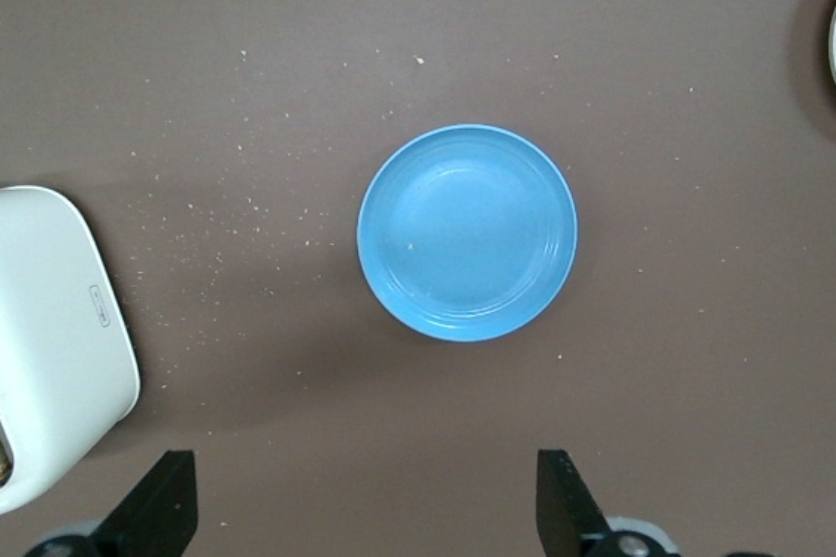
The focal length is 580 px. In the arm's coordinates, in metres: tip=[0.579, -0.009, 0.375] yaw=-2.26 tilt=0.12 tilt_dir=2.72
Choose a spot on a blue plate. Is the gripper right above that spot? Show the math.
Blue plate: at (468, 215)
Spot straight below the gripper: (380, 230)
Error right in the image ≈ 0.080 m
Error up in the image ≈ 0.011 m
Image right, in the arm's axes = (cos(yaw), sin(yaw)) = (cos(-2.26), sin(-2.26)) = (-0.636, -0.772)
Image up, in the arm's axes = (-sin(yaw), cos(yaw)) = (0.772, -0.636)
Move = error right · image right + error up · image up = 0.080 · (-0.636, -0.772) + 0.011 · (0.772, -0.636) = (-0.042, -0.069) m
Goal = tip + move = (0.579, -0.009) + (-0.042, -0.069) = (0.537, -0.078) m
Length of the move = √((-0.042)² + (-0.069)²) = 0.081 m
Lined up (within 0.02 m)? 0.081 ≥ 0.02, so no
